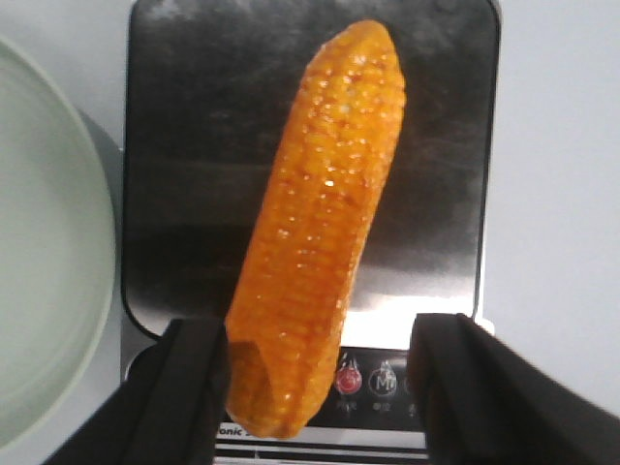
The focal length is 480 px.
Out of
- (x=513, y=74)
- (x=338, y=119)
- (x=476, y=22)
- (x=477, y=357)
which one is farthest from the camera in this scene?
(x=513, y=74)

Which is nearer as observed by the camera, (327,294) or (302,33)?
(327,294)

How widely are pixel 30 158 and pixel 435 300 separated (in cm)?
18.3

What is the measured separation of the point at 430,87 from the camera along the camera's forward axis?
0.18 metres

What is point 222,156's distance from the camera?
17.9 cm

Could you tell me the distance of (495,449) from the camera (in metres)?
0.08

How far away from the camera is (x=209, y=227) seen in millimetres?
181

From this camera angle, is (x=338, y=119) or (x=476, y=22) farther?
(x=476, y=22)

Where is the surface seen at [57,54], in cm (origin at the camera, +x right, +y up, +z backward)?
(-11.1, 7.4, -21.5)

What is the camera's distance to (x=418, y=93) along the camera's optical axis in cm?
17.6

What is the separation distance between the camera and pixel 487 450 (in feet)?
0.25

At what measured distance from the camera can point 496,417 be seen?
3.23 inches

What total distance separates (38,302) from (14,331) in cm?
1.8

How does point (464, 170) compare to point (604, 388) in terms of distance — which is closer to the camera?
point (464, 170)

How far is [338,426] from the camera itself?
0.655ft

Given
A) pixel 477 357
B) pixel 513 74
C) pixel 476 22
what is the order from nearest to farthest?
pixel 477 357 → pixel 476 22 → pixel 513 74

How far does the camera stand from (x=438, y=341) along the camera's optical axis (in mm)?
102

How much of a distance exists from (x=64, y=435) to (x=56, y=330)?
0.05 m

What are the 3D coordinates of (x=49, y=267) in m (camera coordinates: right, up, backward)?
(-0.116, -0.021, -0.217)

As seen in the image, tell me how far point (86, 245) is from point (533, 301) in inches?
7.92

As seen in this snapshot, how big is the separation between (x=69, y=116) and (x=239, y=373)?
0.12 m

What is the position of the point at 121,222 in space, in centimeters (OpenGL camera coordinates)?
(-7.4, 0.0, -19.0)

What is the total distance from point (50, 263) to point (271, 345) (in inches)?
5.10
